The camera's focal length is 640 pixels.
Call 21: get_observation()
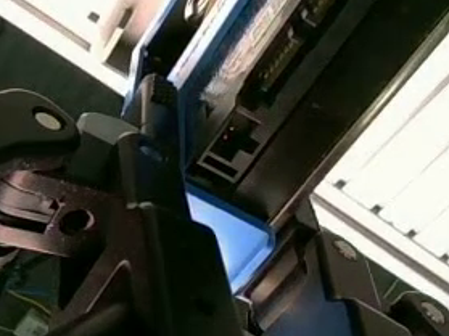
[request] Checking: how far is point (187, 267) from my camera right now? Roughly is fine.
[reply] 89 mm.
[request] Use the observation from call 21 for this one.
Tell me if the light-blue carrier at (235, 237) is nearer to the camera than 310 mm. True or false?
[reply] True.
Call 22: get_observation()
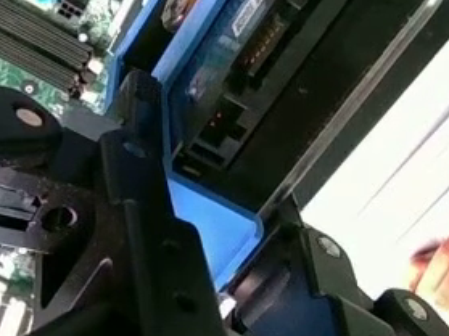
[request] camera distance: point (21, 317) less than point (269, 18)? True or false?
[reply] False.
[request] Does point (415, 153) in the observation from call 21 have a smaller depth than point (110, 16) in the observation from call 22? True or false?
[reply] False.
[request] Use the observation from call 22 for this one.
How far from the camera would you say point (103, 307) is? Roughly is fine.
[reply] 84 mm.
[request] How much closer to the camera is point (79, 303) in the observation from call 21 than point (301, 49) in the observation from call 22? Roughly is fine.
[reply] 29 mm.
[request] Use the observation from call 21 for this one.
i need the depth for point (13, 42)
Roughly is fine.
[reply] 1269 mm.
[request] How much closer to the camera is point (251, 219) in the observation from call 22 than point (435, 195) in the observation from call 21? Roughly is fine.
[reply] 396 mm.
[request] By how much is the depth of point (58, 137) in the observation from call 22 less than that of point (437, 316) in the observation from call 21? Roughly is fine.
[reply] 21 mm.
